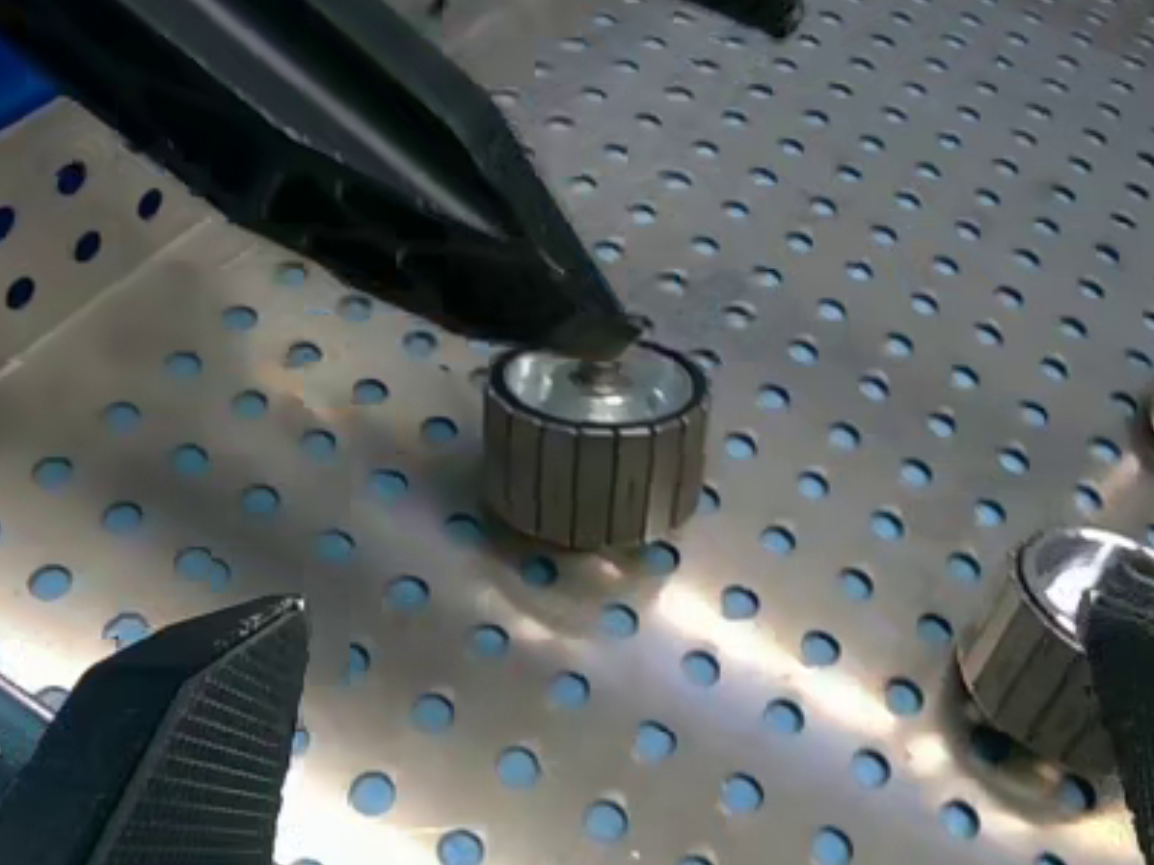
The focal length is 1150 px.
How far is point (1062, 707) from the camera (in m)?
0.17
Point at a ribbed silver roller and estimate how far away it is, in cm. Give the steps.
Location: (591, 441)
Edge pixels: (487, 446), (704, 446)
Span in the image = 704 - 487 = 217 px
Actual span ~ 3.5 cm
Depth = focal length * actual span / span in the image = 1150 * 3.5 / 217 = 18.5 cm
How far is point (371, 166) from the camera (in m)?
0.12
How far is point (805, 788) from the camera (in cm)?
18.2
